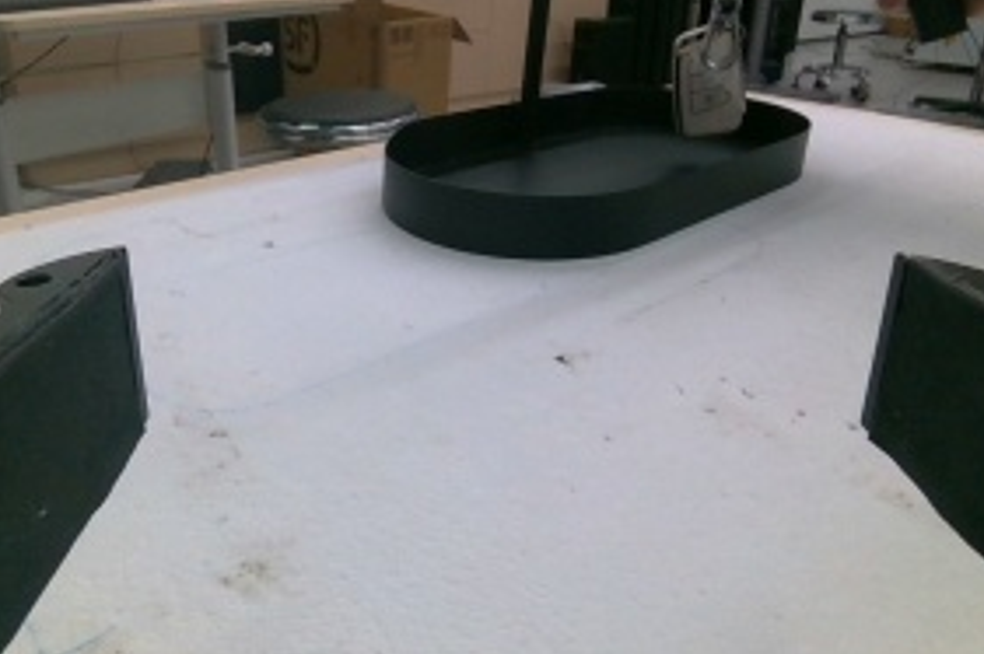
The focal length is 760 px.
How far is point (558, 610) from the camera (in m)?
0.164
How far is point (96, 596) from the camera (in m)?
0.166
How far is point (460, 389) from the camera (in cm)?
24.3
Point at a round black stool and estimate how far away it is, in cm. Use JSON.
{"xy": [341, 117], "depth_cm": 138.3}
